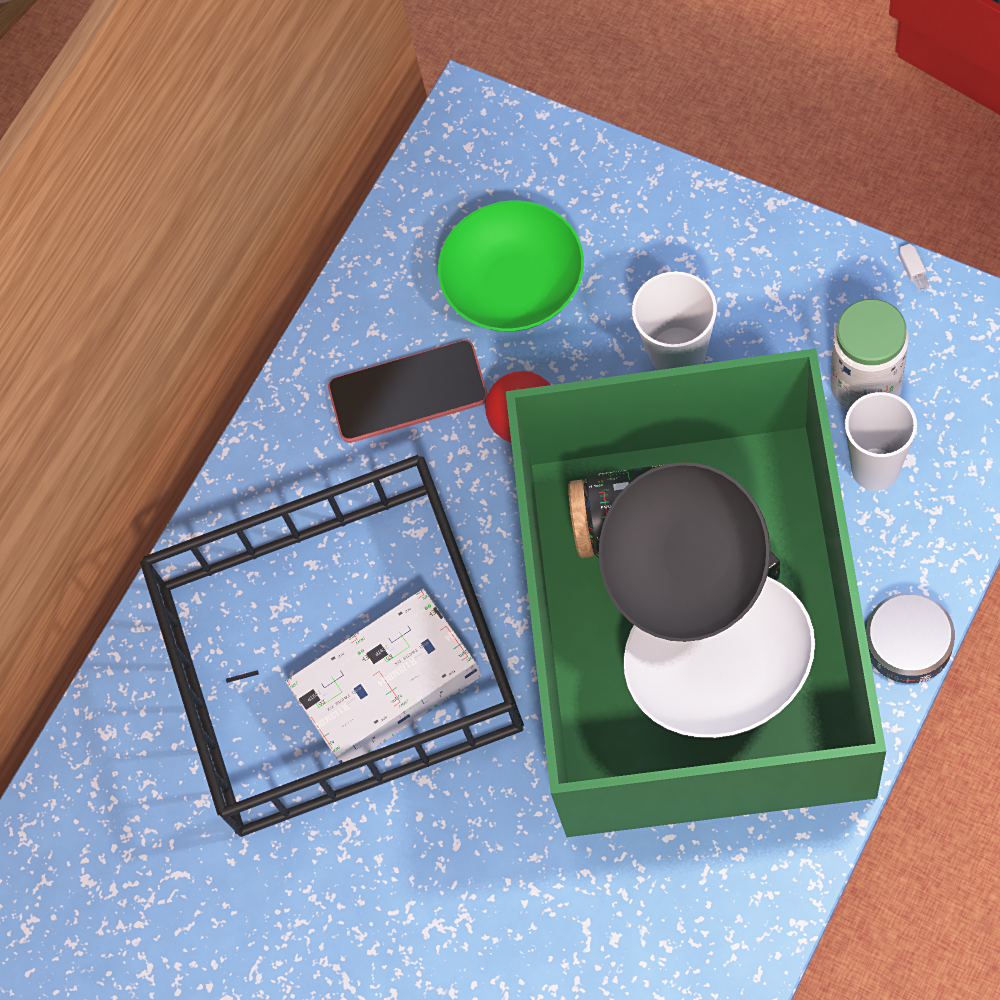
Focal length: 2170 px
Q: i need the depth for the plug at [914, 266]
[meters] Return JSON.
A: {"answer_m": 2.27}
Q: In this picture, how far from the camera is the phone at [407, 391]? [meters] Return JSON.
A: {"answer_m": 2.29}
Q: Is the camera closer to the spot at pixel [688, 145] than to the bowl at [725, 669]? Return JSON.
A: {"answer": false}
